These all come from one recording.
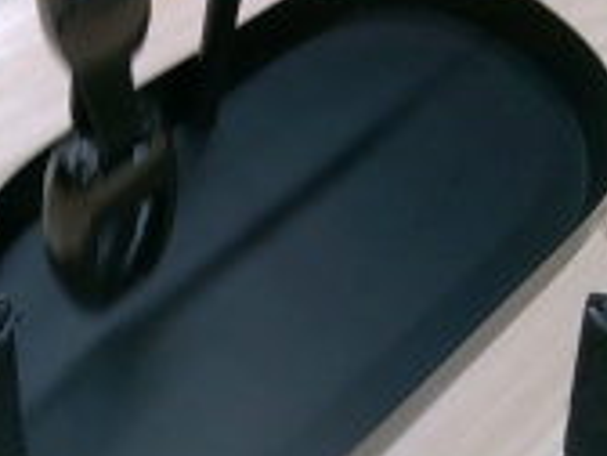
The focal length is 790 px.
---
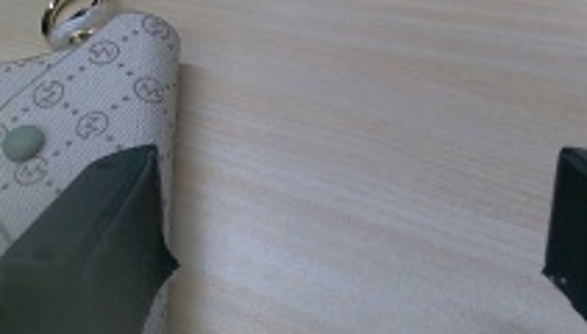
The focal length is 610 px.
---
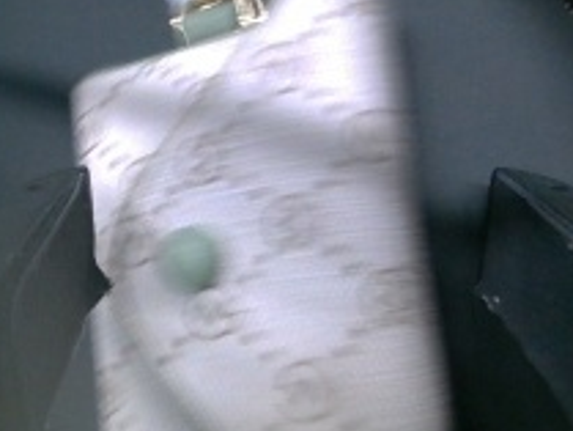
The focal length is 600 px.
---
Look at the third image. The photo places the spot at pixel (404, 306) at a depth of 81 mm.
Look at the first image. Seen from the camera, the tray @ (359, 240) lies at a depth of 319 mm.
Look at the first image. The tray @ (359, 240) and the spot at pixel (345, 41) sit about 106 mm from each other.
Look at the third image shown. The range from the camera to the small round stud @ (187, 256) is 83 mm.
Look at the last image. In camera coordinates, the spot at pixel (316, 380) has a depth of 80 mm.
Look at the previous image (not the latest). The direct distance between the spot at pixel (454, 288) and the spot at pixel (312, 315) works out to 35 mm.
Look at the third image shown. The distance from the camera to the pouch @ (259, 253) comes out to 81 mm.
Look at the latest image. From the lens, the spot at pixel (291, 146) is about 79 mm away.
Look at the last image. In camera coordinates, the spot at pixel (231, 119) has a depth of 81 mm.
